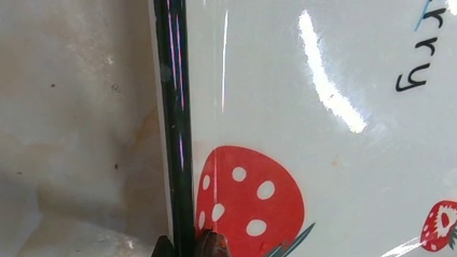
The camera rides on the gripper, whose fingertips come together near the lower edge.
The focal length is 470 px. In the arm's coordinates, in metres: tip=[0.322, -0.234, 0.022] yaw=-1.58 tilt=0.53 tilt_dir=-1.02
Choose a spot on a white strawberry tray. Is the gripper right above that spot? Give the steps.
White strawberry tray: pixel (416, 68)
Going straight down, the gripper lands at: (183, 231)
Error right in the picture ≈ 0.090 m
Error up in the picture ≈ 0.043 m
Picture right, in the arm's axes = (cos(yaw), sin(yaw)) = (cos(-1.58), sin(-1.58)) = (-0.009, -1.000)
Picture up, in the arm's axes = (-sin(yaw), cos(yaw)) = (1.000, -0.009)
Move = error right × picture right + error up × picture up = 0.090 × (-0.009, -1.000) + 0.043 × (1.000, -0.009) = (0.042, -0.090) m
Goal = tip + move = (0.322, -0.234) + (0.042, -0.090) = (0.364, -0.324) m
Length of the move = √(0.042² + (-0.090)²) = 0.099 m
Lined up (within 0.02 m)? 0.099 ≥ 0.02, so no
